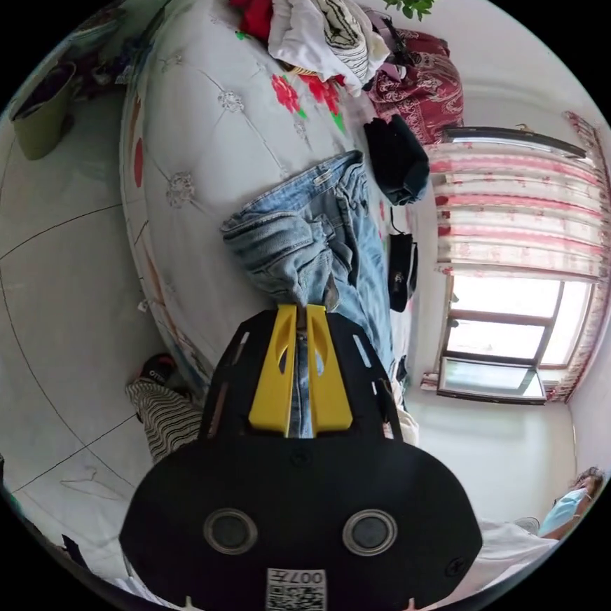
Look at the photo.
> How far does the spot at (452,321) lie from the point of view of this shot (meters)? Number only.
2.21
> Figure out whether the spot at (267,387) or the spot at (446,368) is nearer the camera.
spot at (267,387)
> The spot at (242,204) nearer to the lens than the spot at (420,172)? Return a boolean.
true
